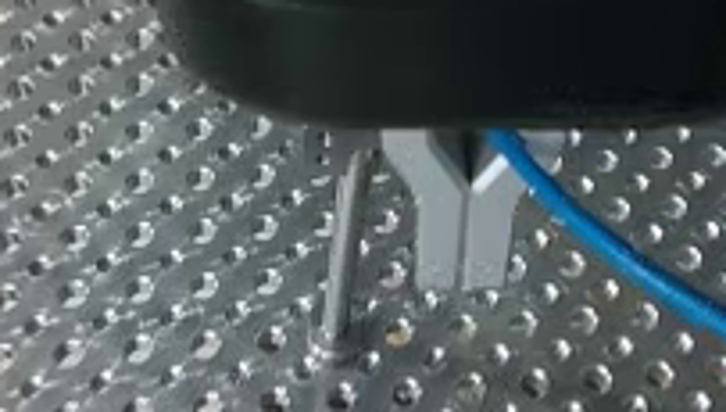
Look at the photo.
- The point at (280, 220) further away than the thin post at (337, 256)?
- Yes.
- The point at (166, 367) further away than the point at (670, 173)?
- No.
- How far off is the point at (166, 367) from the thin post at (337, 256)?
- ~75 mm.
